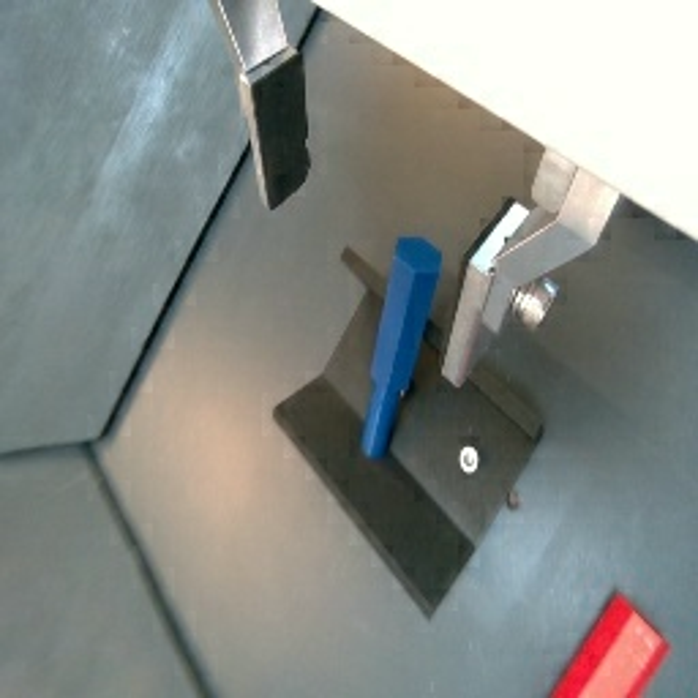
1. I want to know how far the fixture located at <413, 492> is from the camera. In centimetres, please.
23.5
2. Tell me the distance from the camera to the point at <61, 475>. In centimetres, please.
35.0
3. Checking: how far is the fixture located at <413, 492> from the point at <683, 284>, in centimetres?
15.5
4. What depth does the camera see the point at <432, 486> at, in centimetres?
23.6
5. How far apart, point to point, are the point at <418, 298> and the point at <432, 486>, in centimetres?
9.3
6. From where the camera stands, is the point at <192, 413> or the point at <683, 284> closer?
point at <683, 284>
